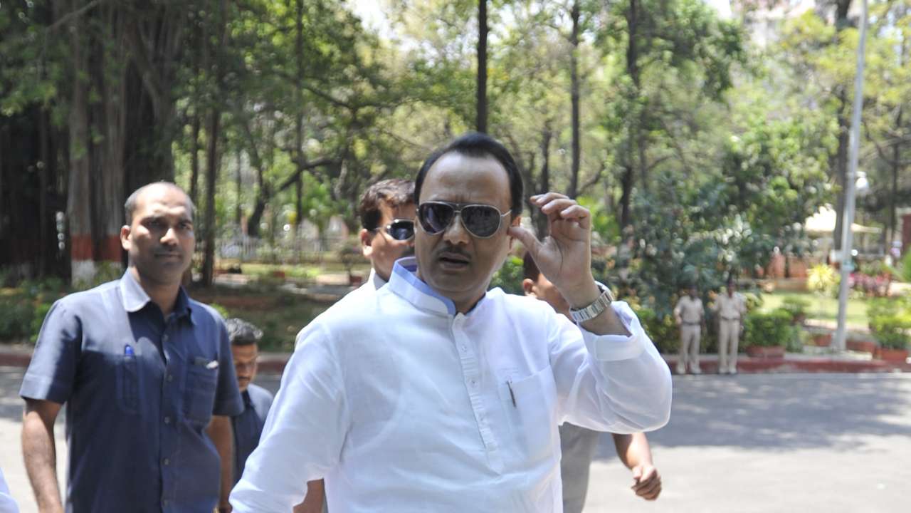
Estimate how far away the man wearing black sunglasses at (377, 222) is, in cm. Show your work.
Edges: (381, 180), (387, 281)
Real size ≈ 34.2 cm
Size in pixels = sqrt((387 - 381)^2 + (281 - 180)^2) = 101 px
Focal length ≈ 1050 px
Depth = focal length * real size / size in pixels = 1050 * 34.2 / 101 = 355.5 cm
